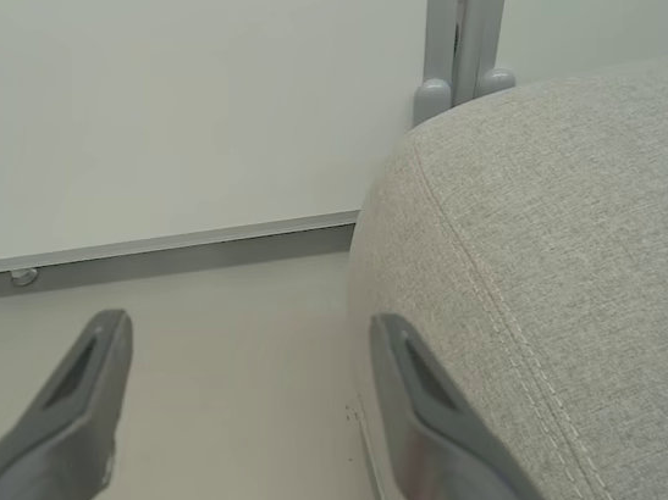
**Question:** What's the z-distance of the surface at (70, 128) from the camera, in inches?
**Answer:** The camera is 26.8 inches from the surface at (70, 128).

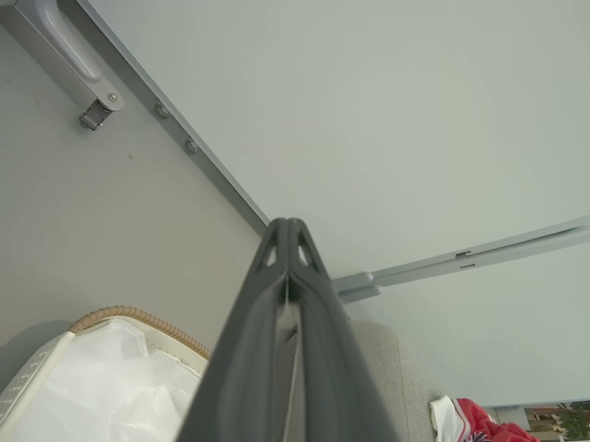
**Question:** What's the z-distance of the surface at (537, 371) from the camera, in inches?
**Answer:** The camera is 43.6 inches from the surface at (537, 371).

